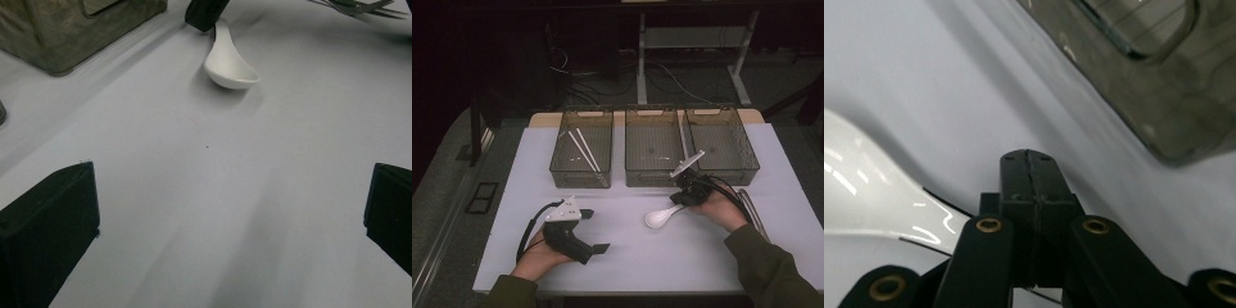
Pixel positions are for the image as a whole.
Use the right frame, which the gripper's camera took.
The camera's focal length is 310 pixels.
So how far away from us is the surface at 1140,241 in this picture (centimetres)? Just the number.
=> 11.4
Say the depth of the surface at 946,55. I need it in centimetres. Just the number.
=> 12.4
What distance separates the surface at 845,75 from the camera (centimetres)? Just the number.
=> 11.9
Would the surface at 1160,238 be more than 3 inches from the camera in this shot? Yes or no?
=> yes
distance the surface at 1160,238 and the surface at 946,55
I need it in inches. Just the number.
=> 4.2
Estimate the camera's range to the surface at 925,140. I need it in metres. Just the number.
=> 0.116
